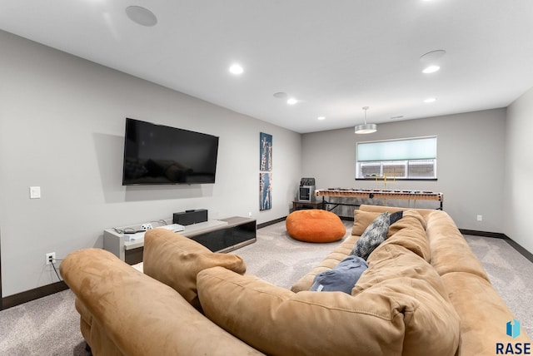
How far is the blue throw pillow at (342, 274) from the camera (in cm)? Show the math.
Edges: (311, 291), (364, 260)
Real span ≈ 30.1 cm
Span in pixels = sqrt((364 - 311)^2 + (291 - 260)^2) = 61 px
Focal length ≈ 240 px
Distance from the camera = focal length * real span / span in pixels = 240 * 30.1 / 61 = 118.4 cm
